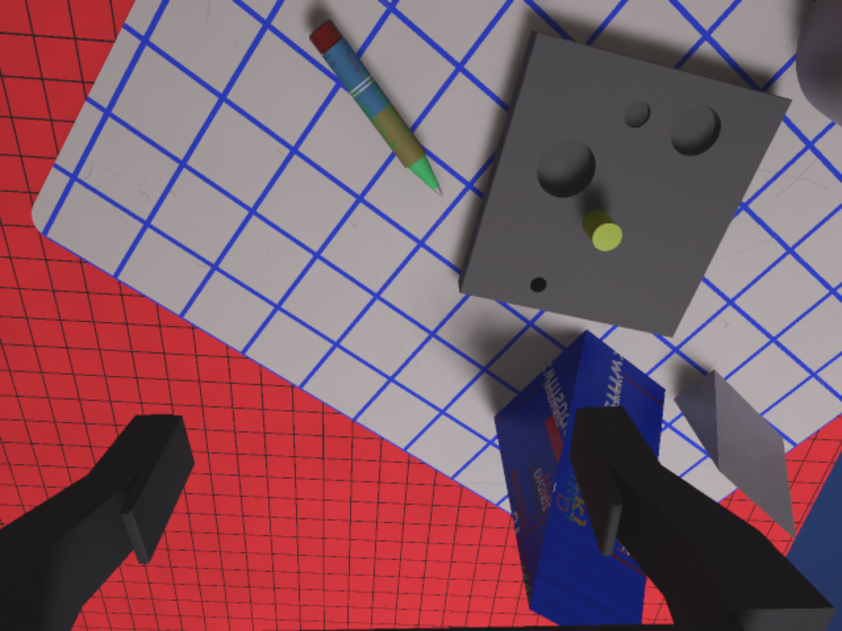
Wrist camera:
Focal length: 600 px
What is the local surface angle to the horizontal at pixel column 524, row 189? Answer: 0°
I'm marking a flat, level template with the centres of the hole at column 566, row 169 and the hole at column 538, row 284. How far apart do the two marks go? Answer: 7.3 centimeters
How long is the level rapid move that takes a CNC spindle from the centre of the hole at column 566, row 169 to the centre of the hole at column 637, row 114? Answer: 4.6 centimeters
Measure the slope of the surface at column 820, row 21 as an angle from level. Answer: 81°
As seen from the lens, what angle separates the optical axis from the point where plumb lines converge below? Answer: 28°
